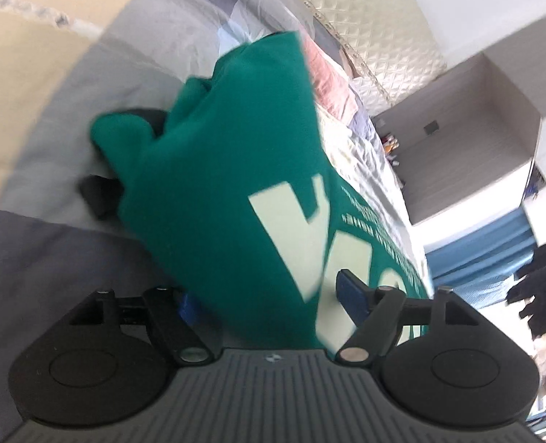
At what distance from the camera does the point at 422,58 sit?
32.74 inches

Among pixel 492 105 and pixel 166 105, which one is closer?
pixel 166 105

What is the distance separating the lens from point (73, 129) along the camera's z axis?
11.6cm

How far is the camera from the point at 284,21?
41.0 centimetres

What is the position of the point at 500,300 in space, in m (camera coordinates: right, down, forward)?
(1.259, 0.459, 1.064)

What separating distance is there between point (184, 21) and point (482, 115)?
1.54m

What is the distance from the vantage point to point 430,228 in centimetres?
128.5

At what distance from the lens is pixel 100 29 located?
15.2cm

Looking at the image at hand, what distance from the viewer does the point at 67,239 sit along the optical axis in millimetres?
97

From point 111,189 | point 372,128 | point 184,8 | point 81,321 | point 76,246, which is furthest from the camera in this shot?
point 372,128

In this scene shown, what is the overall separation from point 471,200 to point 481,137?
0.36 metres

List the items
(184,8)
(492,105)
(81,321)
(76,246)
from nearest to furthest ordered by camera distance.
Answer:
1. (81,321)
2. (76,246)
3. (184,8)
4. (492,105)

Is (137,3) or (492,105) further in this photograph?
(492,105)

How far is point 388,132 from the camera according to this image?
1.23 meters

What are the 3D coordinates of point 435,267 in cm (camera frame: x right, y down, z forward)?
(120.0, 35.2, 174.1)

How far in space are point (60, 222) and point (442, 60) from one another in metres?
1.31

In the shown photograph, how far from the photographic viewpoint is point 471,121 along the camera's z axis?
3.685ft

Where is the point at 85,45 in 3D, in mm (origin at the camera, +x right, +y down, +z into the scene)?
(-143, -131, 136)

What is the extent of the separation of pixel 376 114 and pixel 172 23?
3.480ft

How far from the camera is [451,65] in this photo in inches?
34.58

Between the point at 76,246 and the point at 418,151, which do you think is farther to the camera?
the point at 418,151

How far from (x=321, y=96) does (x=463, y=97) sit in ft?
3.54

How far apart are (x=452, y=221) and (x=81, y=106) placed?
1.59 meters
